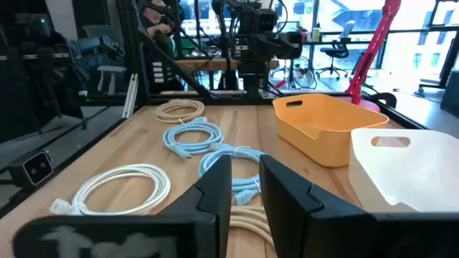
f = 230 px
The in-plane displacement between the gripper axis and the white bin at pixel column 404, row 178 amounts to 26.6 cm right and 14.6 cm down.
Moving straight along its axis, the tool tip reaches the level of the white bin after 21.7 cm.
